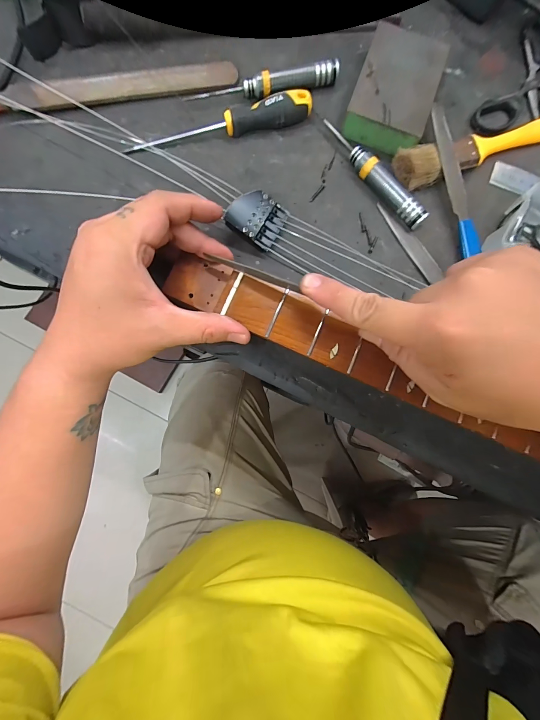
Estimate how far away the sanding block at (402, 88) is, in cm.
26.7
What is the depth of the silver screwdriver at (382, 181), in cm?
26.4
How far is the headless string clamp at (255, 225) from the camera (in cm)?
25.3
